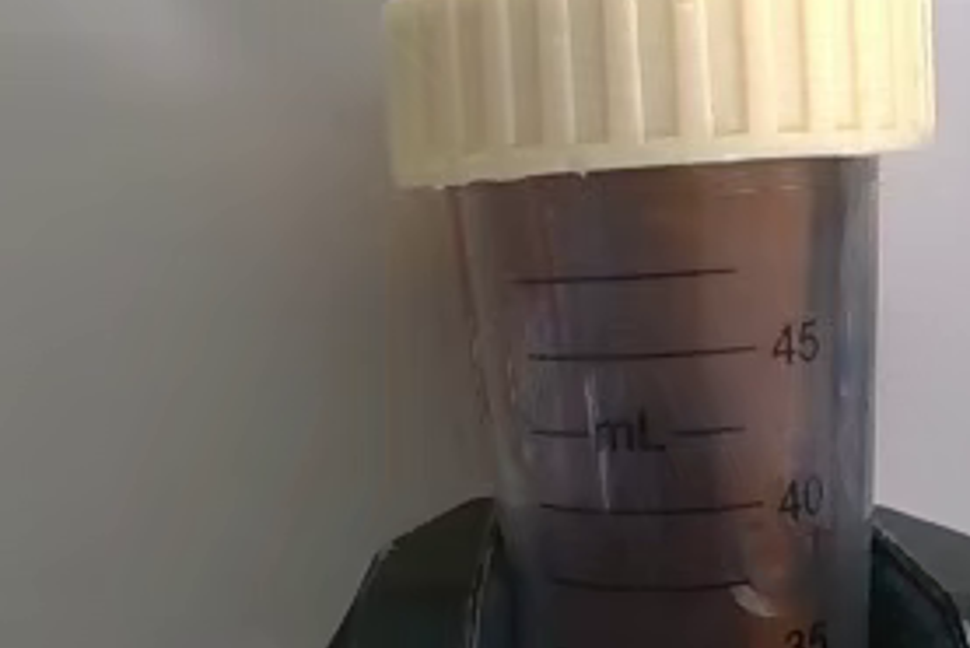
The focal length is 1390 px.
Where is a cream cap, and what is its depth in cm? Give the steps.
Position in the image: (681, 47)
Edges: (391, 72), (929, 32)
Size in the image = √((929 - 391)² + (72 - 32)²) = 539 px
Physical size ≈ 3.1 cm
Depth = focal length × physical size / size in the image = 1390 × 3.1 / 539 = 8.0 cm
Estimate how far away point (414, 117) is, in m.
0.081
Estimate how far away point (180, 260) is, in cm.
9.5
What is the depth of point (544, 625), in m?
0.087
